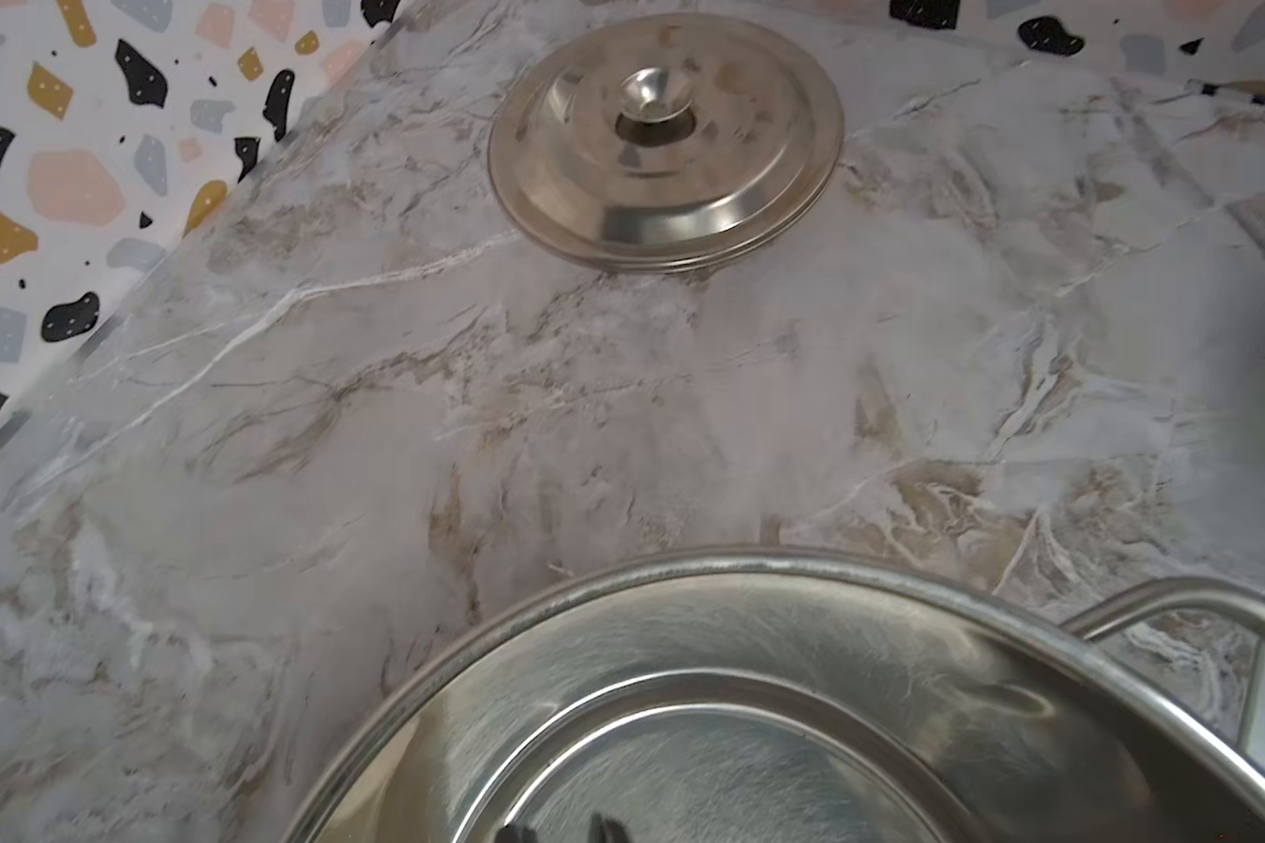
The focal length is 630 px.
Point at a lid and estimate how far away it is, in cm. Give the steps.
Pixel: (667, 134)
Opposite edges: (493, 182), (838, 104)
Span in the image = sqrt((838 - 493)^2 + (182 - 104)^2) = 354 px
Actual span ≈ 25.9 cm
Distance = focal length * actual span / span in the image = 630 * 25.9 / 354 = 46.1 cm
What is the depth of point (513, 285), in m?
0.435
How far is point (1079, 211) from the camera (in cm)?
40.4
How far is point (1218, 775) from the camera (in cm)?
13.7
